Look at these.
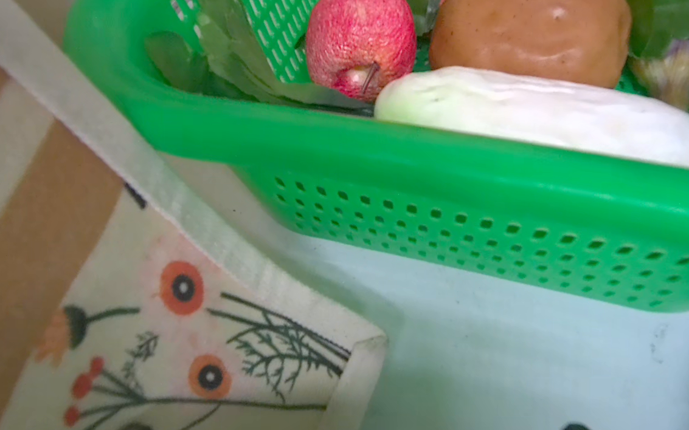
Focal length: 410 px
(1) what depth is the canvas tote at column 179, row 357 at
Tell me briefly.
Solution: Depth: 0.115 m.
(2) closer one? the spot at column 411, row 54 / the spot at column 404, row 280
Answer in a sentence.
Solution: The spot at column 404, row 280 is in front.
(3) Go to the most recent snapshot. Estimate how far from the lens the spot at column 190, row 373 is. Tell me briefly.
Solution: Maybe 0.117 m.
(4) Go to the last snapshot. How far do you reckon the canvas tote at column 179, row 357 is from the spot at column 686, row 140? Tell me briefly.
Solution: Best guess: 0.171 m.
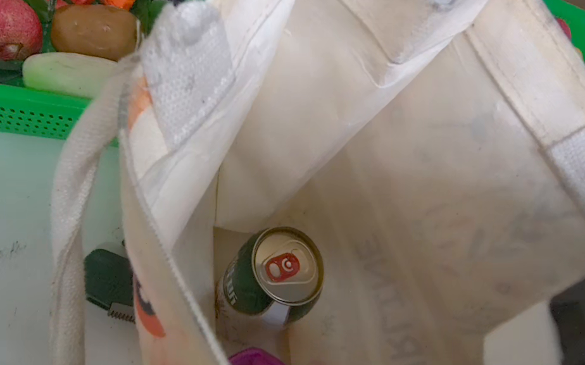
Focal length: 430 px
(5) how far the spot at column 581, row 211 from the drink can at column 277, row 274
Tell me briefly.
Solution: Roughly 0.170 m in a straight line.
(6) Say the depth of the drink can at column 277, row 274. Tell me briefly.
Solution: Around 0.287 m.
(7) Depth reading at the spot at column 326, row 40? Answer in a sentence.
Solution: The depth is 0.202 m.
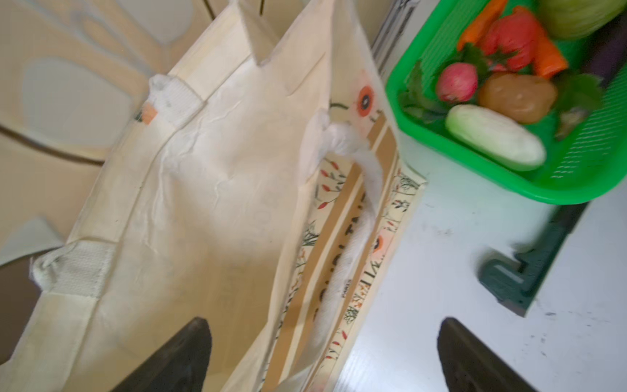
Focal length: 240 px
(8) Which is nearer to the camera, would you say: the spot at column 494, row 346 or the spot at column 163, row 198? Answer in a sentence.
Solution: Pretty sure it's the spot at column 163, row 198.
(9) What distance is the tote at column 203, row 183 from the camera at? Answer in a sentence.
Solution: The camera is 0.258 m from the tote at column 203, row 183.
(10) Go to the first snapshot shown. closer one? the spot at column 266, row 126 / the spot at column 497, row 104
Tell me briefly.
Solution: Looks like the spot at column 266, row 126.
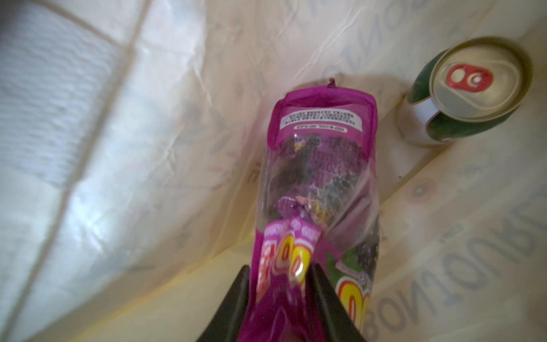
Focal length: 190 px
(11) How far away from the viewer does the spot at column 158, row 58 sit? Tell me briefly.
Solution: Maybe 0.065 m.
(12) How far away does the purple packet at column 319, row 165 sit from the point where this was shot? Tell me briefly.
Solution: 0.098 m, roughly.
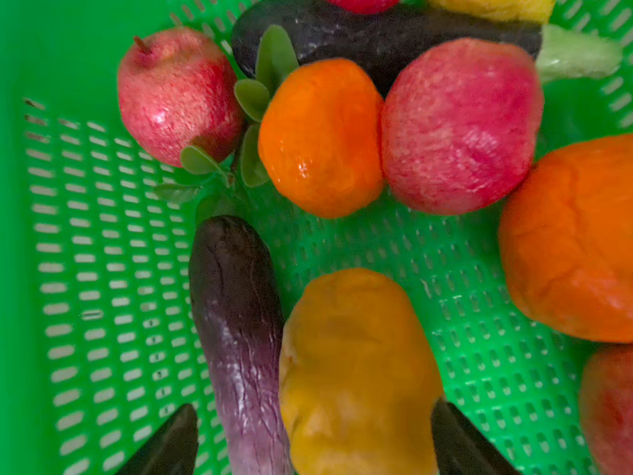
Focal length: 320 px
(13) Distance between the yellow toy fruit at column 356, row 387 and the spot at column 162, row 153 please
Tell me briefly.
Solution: 0.132 m
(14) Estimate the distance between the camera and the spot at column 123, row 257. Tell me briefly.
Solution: Maybe 0.139 m.
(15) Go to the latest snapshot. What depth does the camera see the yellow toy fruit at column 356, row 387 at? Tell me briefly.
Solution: Around 0.098 m.
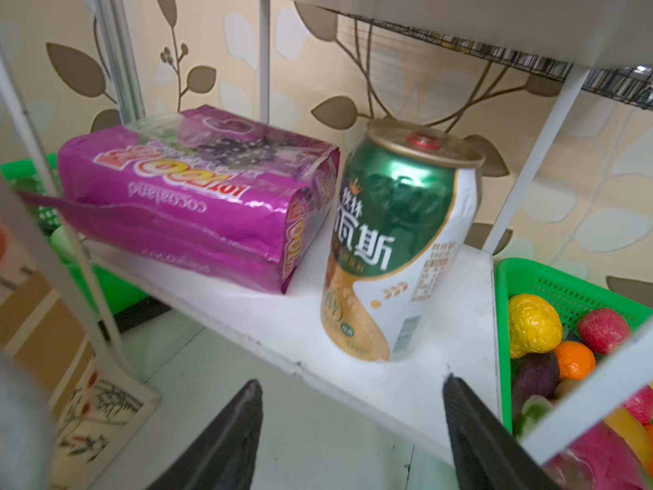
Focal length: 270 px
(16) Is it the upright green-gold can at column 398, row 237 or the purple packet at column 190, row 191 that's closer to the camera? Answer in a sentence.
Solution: The upright green-gold can is nearer the lens.
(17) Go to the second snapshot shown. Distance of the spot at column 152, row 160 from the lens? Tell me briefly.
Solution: Close to 0.129 m.
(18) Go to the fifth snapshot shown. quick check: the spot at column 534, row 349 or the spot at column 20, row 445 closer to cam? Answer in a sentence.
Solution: The spot at column 20, row 445 is in front.
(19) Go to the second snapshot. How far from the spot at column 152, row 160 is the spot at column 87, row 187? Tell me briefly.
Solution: Approximately 0.021 m.
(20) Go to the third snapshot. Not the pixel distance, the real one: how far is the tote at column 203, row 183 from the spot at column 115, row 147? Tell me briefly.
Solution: Roughly 0.074 m in a straight line.
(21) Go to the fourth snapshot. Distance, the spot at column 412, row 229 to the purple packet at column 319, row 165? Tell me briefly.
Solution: Approximately 0.155 m.
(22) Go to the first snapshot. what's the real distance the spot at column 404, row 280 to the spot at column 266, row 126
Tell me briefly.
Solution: 0.096 m or so.
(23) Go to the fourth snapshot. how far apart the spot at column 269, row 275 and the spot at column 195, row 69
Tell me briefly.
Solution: Roughly 0.082 m in a straight line.
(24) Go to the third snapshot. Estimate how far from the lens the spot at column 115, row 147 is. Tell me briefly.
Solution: Somewhere near 0.215 m.
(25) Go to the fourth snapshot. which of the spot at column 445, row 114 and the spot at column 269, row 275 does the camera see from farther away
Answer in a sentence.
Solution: The more distant is the spot at column 445, row 114.
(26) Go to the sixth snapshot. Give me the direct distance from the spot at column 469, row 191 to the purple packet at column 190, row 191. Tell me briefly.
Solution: Close to 0.138 m.
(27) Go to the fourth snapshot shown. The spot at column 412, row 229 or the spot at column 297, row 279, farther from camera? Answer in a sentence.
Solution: The spot at column 412, row 229 is further away.
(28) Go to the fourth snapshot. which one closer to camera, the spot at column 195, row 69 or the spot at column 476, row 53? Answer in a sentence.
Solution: The spot at column 195, row 69 sits closer.
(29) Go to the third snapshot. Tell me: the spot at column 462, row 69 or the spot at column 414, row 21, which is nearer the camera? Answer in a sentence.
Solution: Pretty sure it's the spot at column 462, row 69.
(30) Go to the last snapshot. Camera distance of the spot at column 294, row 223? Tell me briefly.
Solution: 0.166 m.
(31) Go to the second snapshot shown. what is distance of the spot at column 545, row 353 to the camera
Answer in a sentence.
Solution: It's 0.101 m away.
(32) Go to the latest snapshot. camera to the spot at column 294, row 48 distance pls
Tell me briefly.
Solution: 0.445 m.
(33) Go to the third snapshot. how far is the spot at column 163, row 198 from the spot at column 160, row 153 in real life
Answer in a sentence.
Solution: It's about 0.041 m.
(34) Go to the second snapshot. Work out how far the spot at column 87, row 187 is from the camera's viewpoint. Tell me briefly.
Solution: 0.119 m or so.
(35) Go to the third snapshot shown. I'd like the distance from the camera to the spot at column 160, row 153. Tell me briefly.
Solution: Looks like 0.242 m.
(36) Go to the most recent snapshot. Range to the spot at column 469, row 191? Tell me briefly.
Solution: Somewhere near 0.102 m.
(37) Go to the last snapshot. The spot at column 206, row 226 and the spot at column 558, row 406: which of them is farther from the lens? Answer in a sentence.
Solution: That's the spot at column 206, row 226.
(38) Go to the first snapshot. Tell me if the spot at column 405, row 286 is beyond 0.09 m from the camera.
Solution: yes
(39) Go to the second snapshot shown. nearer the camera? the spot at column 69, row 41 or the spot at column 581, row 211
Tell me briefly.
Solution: The spot at column 581, row 211.
